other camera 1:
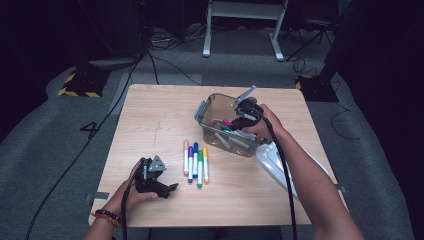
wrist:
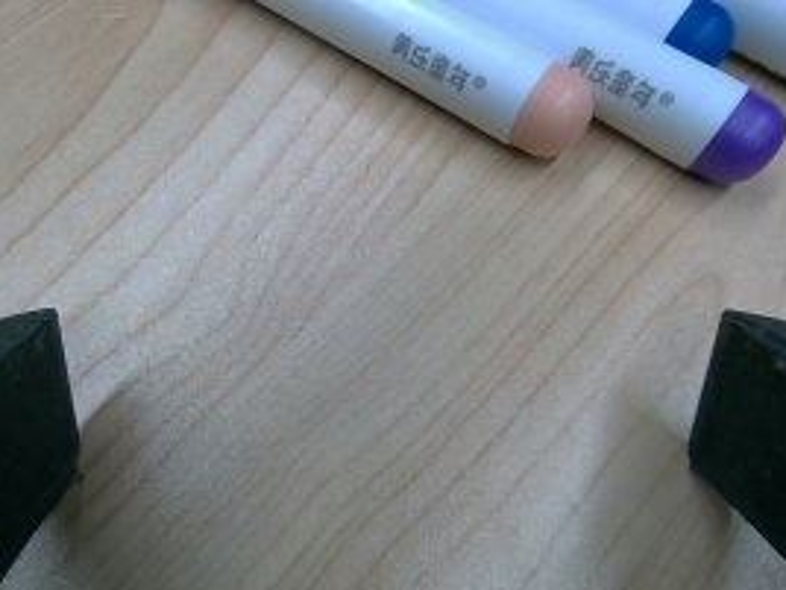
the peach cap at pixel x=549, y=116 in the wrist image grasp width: 0.012 meters
